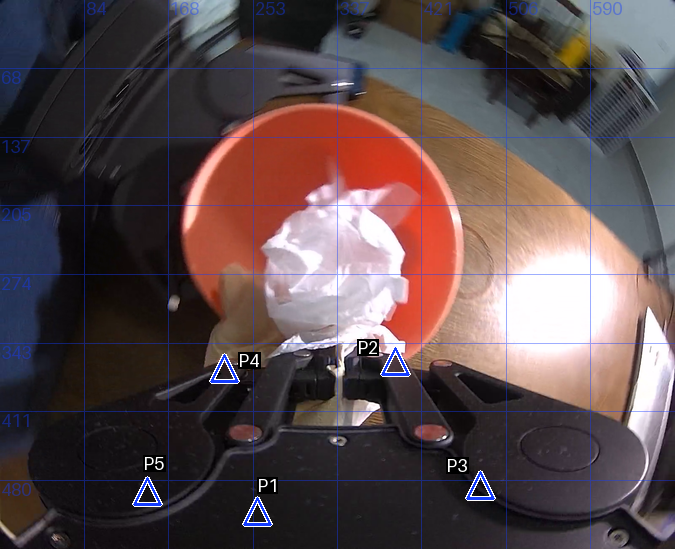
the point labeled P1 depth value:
4 cm
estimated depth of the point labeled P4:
9 cm
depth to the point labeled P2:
10 cm
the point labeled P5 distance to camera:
3 cm
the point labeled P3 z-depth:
4 cm
